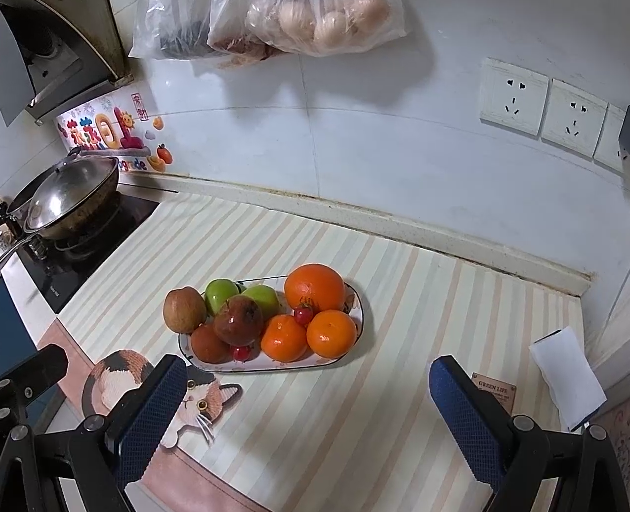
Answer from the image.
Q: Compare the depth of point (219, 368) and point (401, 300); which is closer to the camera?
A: Point (219, 368)
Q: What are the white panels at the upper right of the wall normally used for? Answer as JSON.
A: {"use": "plugging in electrical appliances"}
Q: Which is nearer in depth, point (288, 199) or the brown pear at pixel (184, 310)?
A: The brown pear at pixel (184, 310)
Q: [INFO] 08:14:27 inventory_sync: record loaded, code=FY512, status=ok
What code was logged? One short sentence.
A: The logged code was FY512.
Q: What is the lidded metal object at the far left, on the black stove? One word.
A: Wok
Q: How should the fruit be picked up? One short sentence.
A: Grip each piece gently so it doesn't bruise or knock the others off the plate.
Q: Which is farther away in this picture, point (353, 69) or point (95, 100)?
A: Point (95, 100)
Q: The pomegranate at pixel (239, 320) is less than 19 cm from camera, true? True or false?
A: False
